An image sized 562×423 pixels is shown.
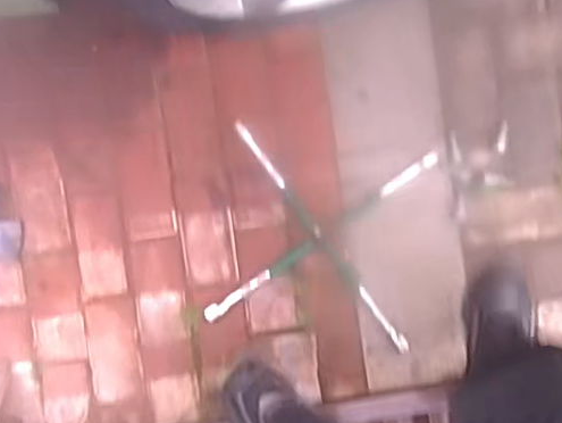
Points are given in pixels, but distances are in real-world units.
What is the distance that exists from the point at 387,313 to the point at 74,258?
0.575m

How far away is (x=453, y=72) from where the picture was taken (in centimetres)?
135.1

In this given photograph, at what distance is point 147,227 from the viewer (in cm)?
135.0

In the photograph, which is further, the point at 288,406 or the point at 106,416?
the point at 106,416

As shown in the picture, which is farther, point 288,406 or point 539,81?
point 539,81

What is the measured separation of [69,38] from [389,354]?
82.1cm

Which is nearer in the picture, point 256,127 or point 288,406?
point 288,406

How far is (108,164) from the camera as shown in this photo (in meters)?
1.369

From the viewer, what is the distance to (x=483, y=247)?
132.7 centimetres

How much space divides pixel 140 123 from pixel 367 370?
0.604 m

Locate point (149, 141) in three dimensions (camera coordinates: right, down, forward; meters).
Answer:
(-0.240, -0.127, 1.361)

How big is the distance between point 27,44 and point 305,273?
673mm

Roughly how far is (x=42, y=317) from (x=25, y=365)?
0.295 feet

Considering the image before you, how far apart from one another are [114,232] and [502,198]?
27.32 inches

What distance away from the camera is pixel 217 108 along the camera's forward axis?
135.9cm

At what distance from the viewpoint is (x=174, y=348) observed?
135.0 cm

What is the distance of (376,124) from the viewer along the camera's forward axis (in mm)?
1359

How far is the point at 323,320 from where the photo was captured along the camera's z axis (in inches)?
52.14

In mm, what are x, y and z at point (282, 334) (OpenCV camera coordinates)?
(2, 212, 1292)

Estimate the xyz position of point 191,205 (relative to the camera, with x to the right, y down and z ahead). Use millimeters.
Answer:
(-162, -11, 1352)

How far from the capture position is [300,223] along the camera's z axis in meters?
1.352
